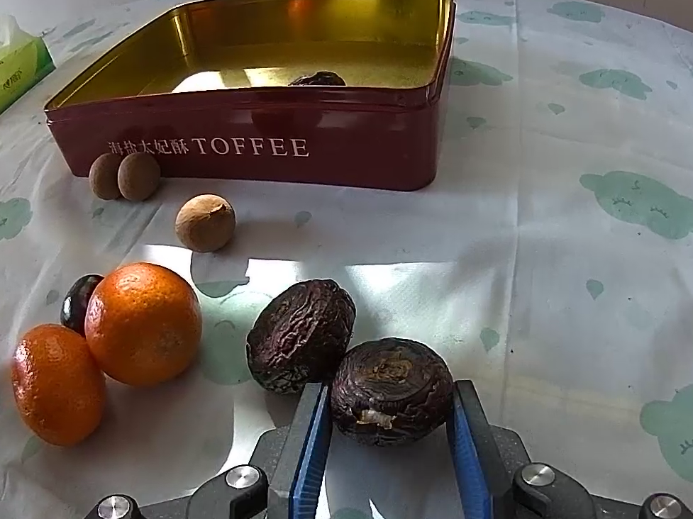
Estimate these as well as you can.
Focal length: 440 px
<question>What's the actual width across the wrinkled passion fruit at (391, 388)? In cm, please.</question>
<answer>3.2 centimeters</answer>
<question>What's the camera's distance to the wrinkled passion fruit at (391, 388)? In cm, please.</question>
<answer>10.8 centimeters</answer>
